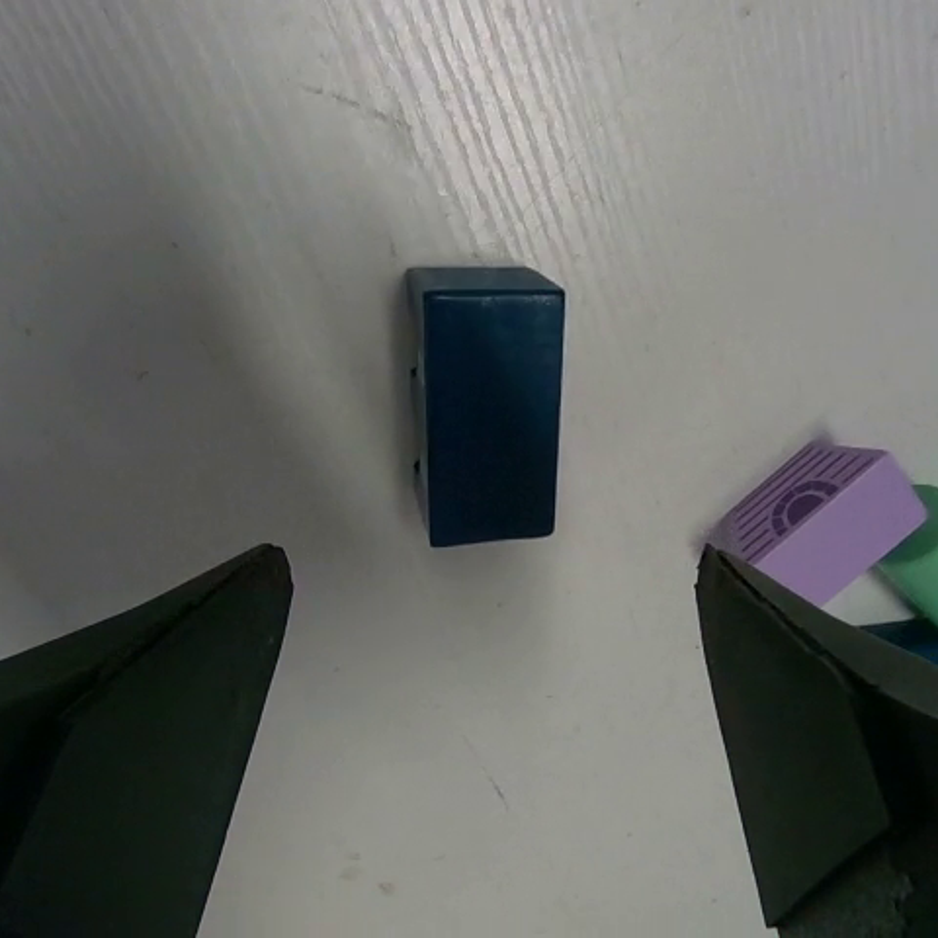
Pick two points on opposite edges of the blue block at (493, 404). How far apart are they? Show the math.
True size ≈ 3.1 cm
Edges: (416, 408), (560, 402)
Size in pixels = sqrt((560 - 416)^2 + (408 - 402)^2) = 144 px
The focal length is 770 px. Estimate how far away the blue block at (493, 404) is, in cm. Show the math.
Distance from the camera = focal length * true size / size in pixels = 770 * 3.1 / 144 = 16.6 cm
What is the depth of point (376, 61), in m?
0.16
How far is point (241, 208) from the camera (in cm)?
16.2
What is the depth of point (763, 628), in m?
0.11
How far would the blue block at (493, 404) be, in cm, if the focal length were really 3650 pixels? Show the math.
Distance from the camera = focal length * true size / size in pixels = 3650 * 3.1 / 144 = 78.6 cm
